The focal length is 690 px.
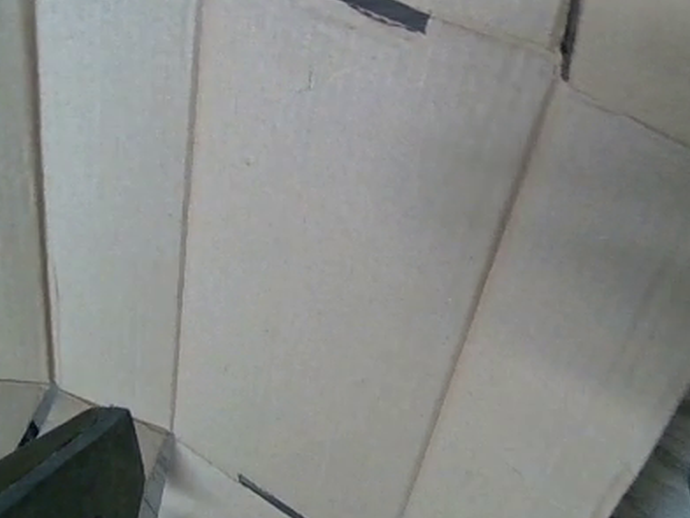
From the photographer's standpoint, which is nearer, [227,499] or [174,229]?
[174,229]

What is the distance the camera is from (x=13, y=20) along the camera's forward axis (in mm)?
191

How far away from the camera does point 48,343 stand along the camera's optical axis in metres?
0.26

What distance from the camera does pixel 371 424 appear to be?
19.9cm

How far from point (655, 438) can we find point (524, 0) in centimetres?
9.6

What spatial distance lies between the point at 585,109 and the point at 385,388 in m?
0.10

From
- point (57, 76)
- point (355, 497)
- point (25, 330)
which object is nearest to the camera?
point (57, 76)

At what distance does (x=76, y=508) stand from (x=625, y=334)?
10.5 centimetres

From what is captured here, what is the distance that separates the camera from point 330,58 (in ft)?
0.51

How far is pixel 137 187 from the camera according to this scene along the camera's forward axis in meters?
0.21

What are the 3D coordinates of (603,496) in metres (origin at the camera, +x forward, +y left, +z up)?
(0.155, -0.059, -0.054)

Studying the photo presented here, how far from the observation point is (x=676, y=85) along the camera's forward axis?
0.11 meters

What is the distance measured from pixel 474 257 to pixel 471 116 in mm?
33

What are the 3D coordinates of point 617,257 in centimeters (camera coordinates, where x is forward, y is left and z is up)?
(13.4, -5.5, 0.0)

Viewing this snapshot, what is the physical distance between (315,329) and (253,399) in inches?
1.71

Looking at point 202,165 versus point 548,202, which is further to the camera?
point 202,165

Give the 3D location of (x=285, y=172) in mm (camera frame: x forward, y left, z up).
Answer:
(179, 15, 23)

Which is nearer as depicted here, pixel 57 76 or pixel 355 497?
pixel 57 76

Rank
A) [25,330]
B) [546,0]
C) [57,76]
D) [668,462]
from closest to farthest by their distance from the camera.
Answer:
[546,0], [668,462], [57,76], [25,330]

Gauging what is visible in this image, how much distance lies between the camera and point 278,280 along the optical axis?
0.646ft

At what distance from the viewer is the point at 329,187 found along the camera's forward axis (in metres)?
0.17

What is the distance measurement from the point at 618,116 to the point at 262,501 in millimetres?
185

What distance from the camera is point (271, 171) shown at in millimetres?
181
